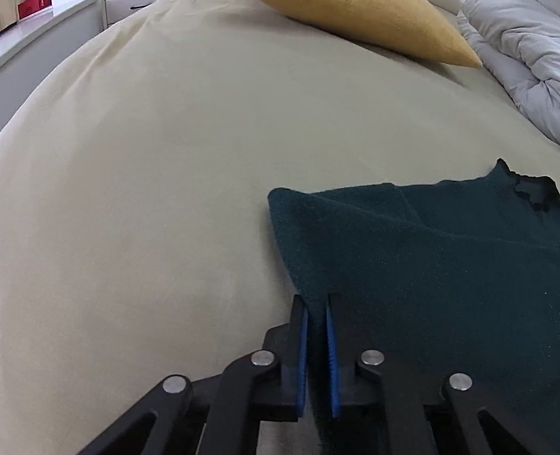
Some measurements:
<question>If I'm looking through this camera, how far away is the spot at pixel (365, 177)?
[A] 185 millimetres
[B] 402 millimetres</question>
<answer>A</answer>
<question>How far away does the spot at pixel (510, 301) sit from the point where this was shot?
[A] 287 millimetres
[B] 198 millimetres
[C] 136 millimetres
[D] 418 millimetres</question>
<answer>C</answer>
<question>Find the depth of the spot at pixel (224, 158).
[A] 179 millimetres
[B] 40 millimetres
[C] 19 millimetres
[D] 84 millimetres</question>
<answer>A</answer>
